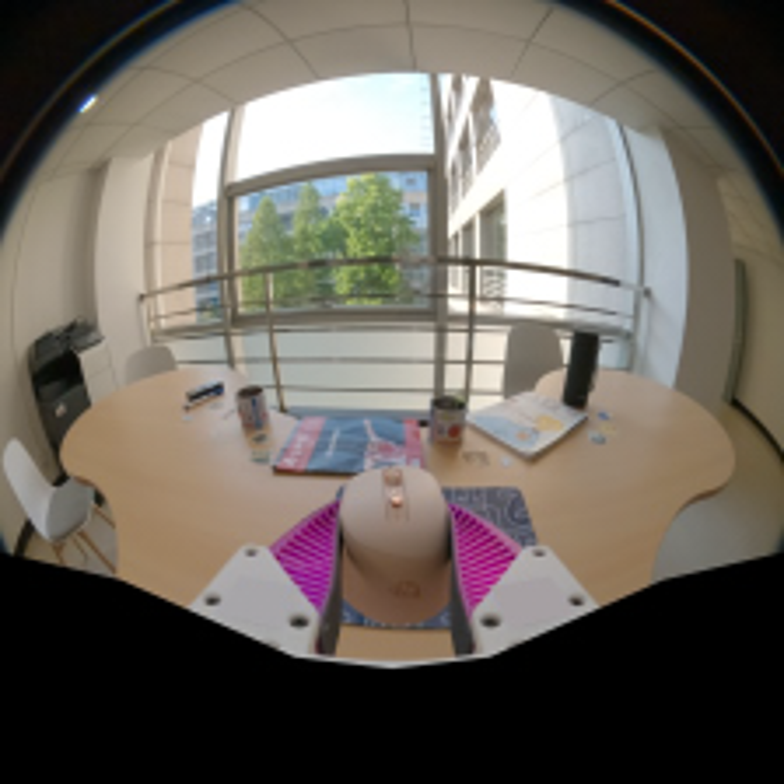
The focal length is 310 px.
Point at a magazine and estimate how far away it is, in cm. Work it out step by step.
Position in the image: (316, 446)
Endpoints: (285, 446), (421, 446)
Apparent span = 421 - 285 = 136 px
Physical span ≈ 27.8 cm
Depth = focal length · physical span / apparent span = 310 · 27.8 / 136 = 63.4 cm
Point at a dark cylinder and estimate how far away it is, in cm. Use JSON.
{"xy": [582, 358], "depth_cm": 69.5}
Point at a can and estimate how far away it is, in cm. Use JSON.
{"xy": [446, 414], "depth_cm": 57.2}
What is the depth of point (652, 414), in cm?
67.1
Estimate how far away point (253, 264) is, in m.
1.922
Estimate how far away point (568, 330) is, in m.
1.905
